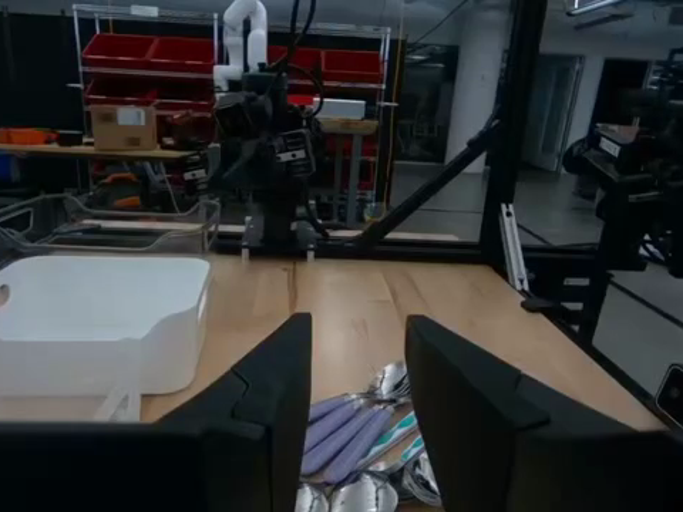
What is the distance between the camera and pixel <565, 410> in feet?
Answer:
0.2
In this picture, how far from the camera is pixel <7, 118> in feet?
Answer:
10.0
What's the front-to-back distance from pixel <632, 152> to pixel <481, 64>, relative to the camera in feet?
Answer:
11.4
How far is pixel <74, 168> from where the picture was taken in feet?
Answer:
8.2
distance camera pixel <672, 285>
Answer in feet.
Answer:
10.0
